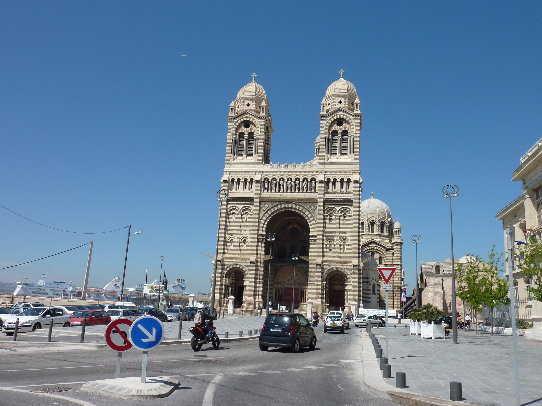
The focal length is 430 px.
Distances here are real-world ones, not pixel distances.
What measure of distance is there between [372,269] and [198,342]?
1921 inches

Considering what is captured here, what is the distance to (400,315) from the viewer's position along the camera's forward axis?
154 ft

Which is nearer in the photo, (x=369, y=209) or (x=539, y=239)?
(x=539, y=239)

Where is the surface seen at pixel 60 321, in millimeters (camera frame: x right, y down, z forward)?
(-12838, 7218, 26136)

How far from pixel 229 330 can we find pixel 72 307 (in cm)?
1433

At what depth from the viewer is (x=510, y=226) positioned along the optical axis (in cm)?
3233

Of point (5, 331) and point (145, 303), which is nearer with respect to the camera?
point (5, 331)

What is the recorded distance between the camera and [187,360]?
12828mm

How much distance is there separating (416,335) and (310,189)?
27450mm

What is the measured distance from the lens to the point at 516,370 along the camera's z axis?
723cm

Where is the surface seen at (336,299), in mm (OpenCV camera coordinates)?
(7975, 11866, 52376)

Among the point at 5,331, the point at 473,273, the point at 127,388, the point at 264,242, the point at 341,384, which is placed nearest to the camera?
the point at 127,388

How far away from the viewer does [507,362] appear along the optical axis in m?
14.0

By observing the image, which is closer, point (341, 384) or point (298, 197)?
point (341, 384)

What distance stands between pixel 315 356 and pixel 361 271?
34.8m

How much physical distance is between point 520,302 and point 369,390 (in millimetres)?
27077

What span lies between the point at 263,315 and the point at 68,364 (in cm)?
3786

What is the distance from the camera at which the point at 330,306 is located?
52312 millimetres

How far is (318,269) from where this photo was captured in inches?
1926

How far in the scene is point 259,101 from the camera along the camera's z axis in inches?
2240

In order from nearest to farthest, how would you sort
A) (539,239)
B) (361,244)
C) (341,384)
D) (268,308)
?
(341,384), (539,239), (268,308), (361,244)

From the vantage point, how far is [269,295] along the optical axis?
5260 cm

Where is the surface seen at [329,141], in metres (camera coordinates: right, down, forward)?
(7.32, -7.60, 53.26)
